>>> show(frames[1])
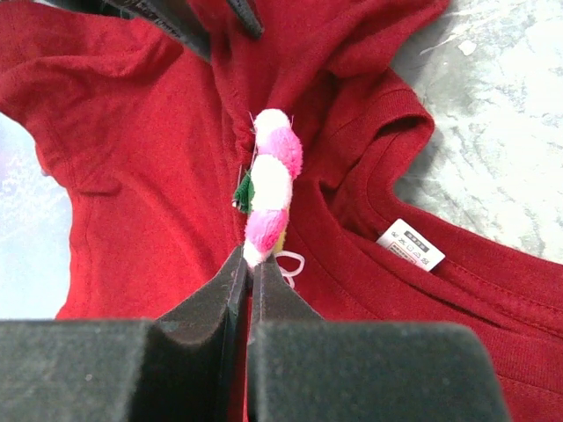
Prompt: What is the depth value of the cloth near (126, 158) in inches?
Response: 13.4 inches

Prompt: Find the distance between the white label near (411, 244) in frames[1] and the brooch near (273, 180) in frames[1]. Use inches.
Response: 3.5 inches

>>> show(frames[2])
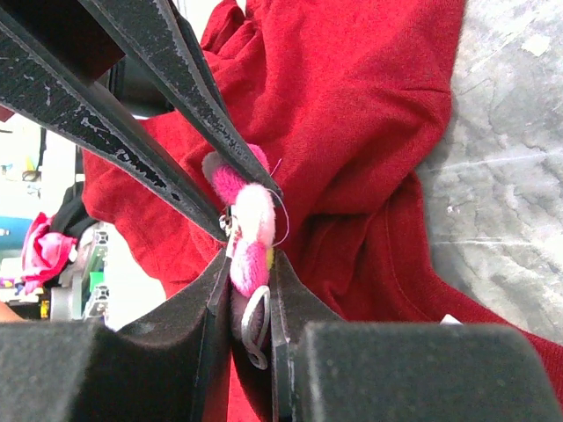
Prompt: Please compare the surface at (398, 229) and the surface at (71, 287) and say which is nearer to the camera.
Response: The surface at (398, 229)

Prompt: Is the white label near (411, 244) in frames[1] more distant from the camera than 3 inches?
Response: Yes

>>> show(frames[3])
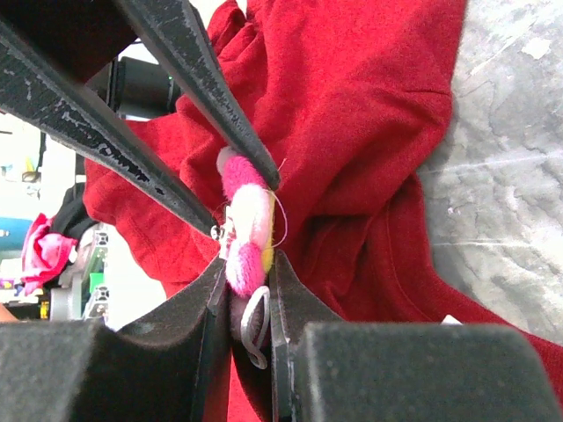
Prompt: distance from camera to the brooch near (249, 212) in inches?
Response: 4.1 inches

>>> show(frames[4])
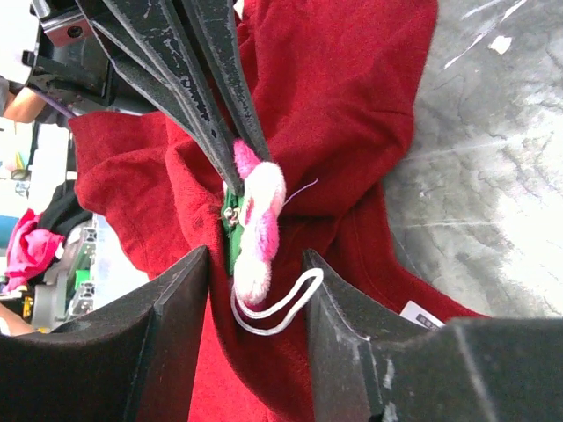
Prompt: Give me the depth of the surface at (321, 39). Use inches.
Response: 8.7 inches

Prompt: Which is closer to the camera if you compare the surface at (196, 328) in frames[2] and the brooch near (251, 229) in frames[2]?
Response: The surface at (196, 328) in frames[2]

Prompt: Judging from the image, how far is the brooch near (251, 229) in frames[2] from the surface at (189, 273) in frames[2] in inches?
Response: 10.3 inches

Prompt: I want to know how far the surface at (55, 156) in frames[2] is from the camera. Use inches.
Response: 97.3 inches

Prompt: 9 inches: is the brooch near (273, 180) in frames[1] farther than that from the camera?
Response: No

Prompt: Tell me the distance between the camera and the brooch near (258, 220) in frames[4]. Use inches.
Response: 4.7 inches

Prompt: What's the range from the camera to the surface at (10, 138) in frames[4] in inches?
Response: 106.9 inches

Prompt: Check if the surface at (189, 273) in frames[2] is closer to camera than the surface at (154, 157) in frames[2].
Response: No

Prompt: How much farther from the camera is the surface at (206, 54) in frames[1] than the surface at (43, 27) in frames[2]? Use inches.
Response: 3.4 inches

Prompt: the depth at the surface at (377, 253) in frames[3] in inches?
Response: 6.3 inches

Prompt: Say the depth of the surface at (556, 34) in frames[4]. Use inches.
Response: 4.9 inches

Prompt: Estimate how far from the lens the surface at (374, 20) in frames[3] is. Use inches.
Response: 7.2 inches

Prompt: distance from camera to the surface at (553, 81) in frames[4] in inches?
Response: 4.9 inches

